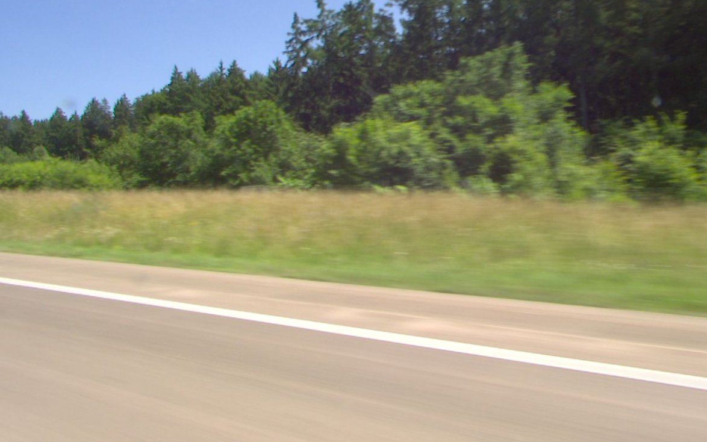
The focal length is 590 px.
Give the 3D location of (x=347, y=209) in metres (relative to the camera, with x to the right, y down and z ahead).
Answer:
(-0.13, -0.34, 17.79)

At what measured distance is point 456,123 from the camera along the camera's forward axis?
1282 inches

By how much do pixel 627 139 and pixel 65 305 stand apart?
35.6 m

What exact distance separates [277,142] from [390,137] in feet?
63.6

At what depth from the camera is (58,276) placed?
12.4m

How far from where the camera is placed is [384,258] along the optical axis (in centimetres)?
1380

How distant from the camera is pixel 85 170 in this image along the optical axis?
39.8 meters

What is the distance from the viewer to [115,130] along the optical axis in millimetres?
82522

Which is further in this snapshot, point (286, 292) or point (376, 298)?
point (286, 292)

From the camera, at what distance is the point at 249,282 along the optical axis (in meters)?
10.9

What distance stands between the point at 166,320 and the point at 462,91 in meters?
30.9

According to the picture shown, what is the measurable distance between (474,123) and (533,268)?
22565mm

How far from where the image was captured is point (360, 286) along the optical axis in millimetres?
10073

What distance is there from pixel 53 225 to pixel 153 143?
4092cm

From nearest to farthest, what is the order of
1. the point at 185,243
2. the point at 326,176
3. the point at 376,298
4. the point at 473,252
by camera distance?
the point at 376,298 → the point at 473,252 → the point at 185,243 → the point at 326,176

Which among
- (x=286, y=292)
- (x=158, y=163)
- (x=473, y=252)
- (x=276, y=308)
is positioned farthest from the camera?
(x=158, y=163)

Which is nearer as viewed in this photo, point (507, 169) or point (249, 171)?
point (507, 169)

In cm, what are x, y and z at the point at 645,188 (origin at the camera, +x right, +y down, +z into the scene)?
(1133, -120, 2163)

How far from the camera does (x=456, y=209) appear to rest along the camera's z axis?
47.4ft

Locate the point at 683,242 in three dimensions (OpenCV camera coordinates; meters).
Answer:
(6.56, 0.43, 11.07)

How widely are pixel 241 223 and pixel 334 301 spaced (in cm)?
912

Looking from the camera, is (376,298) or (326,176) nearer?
(376,298)

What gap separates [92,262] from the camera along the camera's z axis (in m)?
14.7
